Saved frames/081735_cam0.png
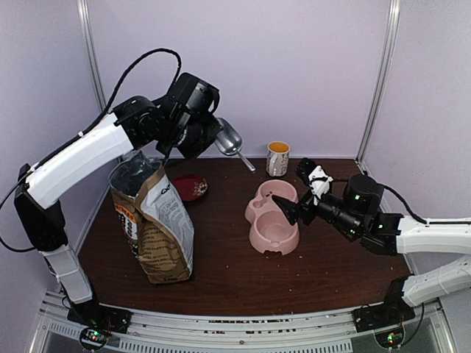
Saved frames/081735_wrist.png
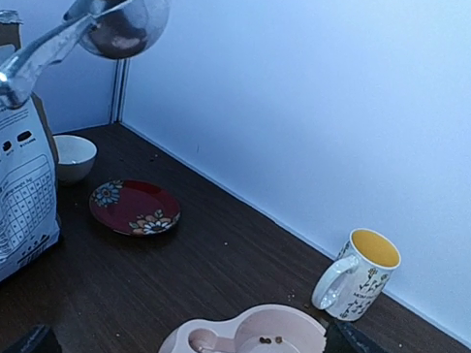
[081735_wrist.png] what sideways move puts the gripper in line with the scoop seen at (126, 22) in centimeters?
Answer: left 3.1
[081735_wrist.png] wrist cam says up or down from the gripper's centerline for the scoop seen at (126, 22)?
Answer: up
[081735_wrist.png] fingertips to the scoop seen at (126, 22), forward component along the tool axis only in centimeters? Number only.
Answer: 9.9
